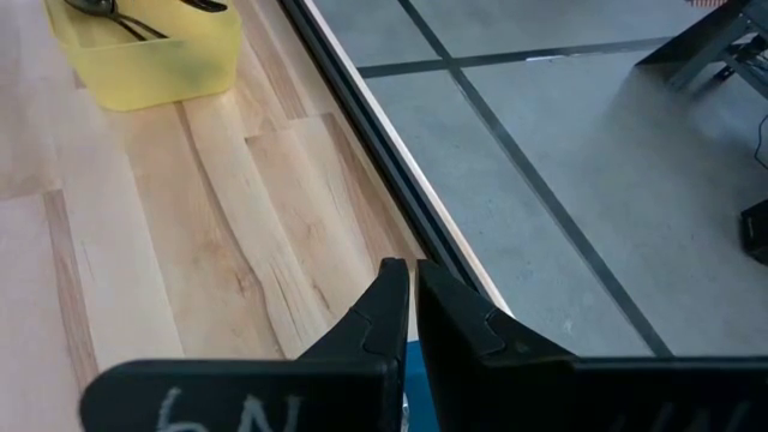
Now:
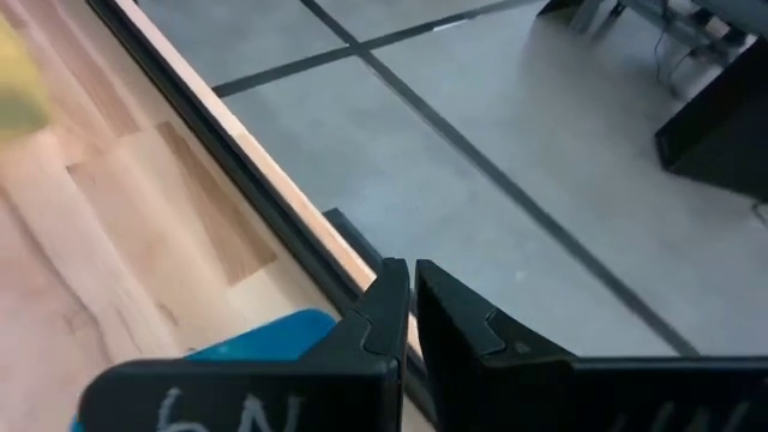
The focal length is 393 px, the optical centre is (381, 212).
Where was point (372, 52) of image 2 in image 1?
[463, 70]
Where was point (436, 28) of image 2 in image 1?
[529, 58]
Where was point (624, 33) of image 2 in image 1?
[727, 100]
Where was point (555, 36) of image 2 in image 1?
[649, 90]
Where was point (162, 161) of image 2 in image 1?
[324, 149]
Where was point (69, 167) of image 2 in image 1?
[247, 138]
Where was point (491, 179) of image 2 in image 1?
[556, 220]
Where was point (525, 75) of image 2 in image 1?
[611, 122]
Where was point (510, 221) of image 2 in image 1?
[568, 267]
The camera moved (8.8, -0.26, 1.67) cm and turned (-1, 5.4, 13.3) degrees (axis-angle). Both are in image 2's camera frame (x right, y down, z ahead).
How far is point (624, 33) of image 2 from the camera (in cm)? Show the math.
Same point in image 1: (727, 100)
Lens distortion: small
With the camera's turn undone = (727, 100) rotated by (1, -5.4, -13.3) degrees = (636, 33)
Disparity in x = 636 − 624 = 12 px
Pixels from centre = 636 − 381 = 255 px
Depth = (focal length × move right − pixels from centre × move ahead) / disparity = (393 × 8.8 − 255 × 1.67) / 12 = (3458.4 − 425.85) / 12 = 3032.55 / 12 = 252.7 cm
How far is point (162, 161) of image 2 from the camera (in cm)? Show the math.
Same point in image 1: (324, 149)
Lens distortion: small
With the camera's turn undone = (324, 149) rotated by (1, -5.4, -13.3) degrees = (271, 160)
Disparity in x = 271 − 162 = 109 px
Pixels from centre = 271 − 381 = -110 px
Depth = (focal length × move right − pixels from centre × move ahead) / disparity = (393 × 8.8 − (-110) × 1.67) / 109 = (3458.4 − (-183.7)) / 109 = 3642.1 / 109 = 33.4 cm
